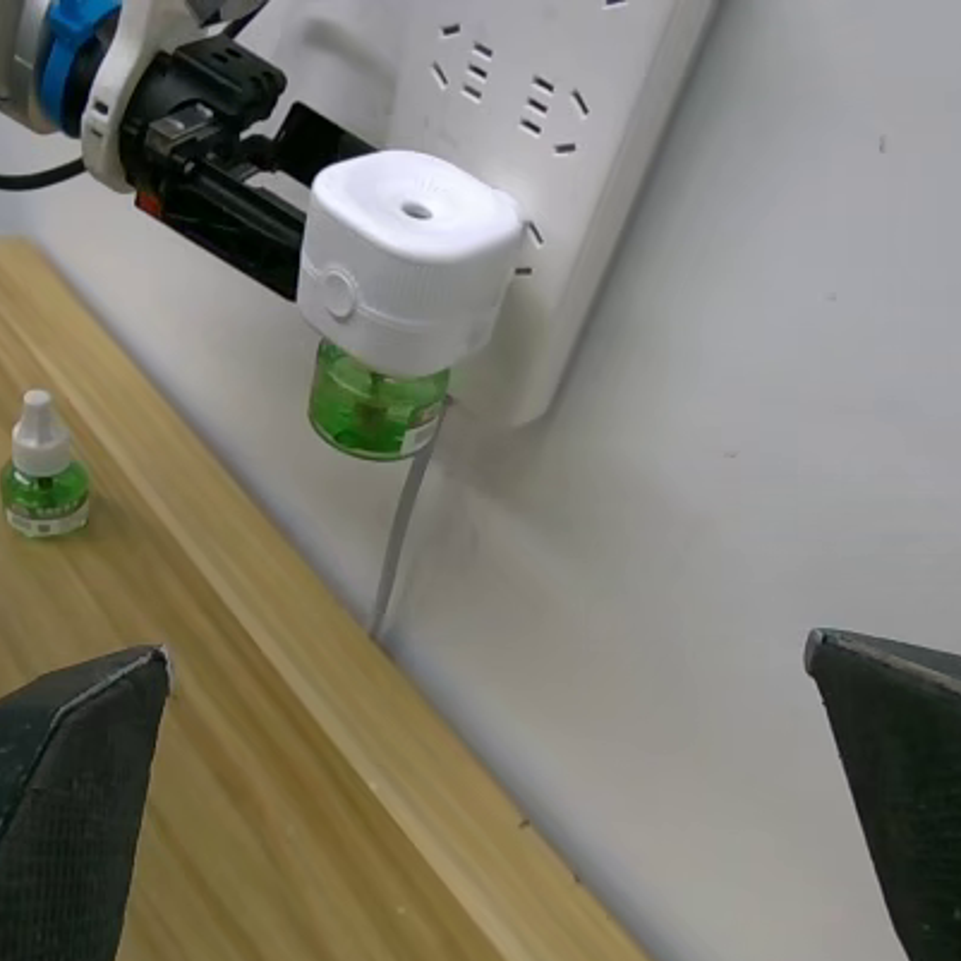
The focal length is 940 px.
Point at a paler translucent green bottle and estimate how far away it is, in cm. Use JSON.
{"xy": [44, 485], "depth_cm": 48.0}
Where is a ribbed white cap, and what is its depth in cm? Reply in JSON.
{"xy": [411, 240], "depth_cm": 25.4}
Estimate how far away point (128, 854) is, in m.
0.09
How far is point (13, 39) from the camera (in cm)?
30.7
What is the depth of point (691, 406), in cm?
32.0
